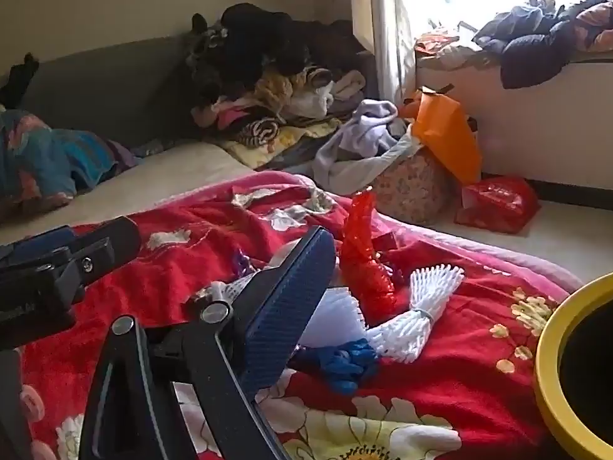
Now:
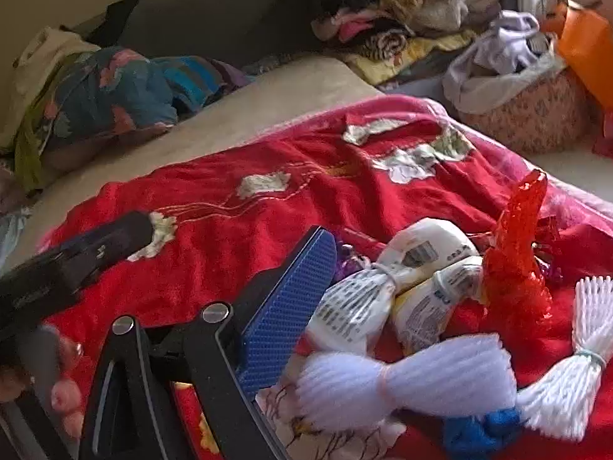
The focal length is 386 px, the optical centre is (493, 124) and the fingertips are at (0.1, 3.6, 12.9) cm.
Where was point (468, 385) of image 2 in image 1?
[327, 315]
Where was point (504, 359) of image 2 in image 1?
[352, 300]
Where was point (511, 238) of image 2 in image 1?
[352, 232]
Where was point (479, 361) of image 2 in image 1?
[334, 300]
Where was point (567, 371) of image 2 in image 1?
[403, 319]
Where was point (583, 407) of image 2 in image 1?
[417, 340]
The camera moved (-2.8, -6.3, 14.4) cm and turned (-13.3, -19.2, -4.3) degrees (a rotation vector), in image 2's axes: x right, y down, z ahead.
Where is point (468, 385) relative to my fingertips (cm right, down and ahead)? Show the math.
Same point in image 1: (327, 315)
Lens distortion: noticeable, but triangulation still works here
Corrected for the turn = (327, 315) rotated by (13.3, 19.2, 4.3) degrees = (464, 196)
Disparity in y = 196 - 385 = -189 px
Pixels from centre = 196 - 124 = 72 px
Depth = (focal length · move down - pixels from centre · move ahead) / disparity = (386 · (-6.3) - 72 · 14.4) / (-189) = (-2431.8 - 1036.8) / (-189) = -3468.6 / (-189) = 18.4 cm
Right of the camera ≈ -1.5 cm
Down from the camera ≈ 14.9 cm
Offset = (right, down, depth) - fingertips = (-1.5, 14.9, 18.4) - (0.1, 3.6, 12.9) = (-1.6, 11.3, 5.5) cm
Between the fingers? no
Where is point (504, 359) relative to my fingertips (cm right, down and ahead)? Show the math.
Same point in image 1: (352, 300)
Lens distortion: noticeable, but triangulation still works here
Corrected for the turn = (352, 300) rotated by (13.3, 19.2, 4.3) degrees = (484, 188)
Disparity in y = 188 - 359 = -171 px
Pixels from centre = 188 - 124 = 64 px
Depth = (focal length · move down - pixels from centre · move ahead) / disparity = (386 · (-6.3) - 64 · 14.4) / (-171) = (-2431.8 - 921.6) / (-171) = -3353.4 / (-171) = 19.6 cm
Right of the camera ≈ 0.7 cm
Down from the camera ≈ 13.8 cm
Offset = (right, down, depth) - fingertips = (0.7, 13.8, 19.6) - (0.1, 3.6, 12.9) = (0.6, 10.2, 6.7) cm
Between the fingers? no
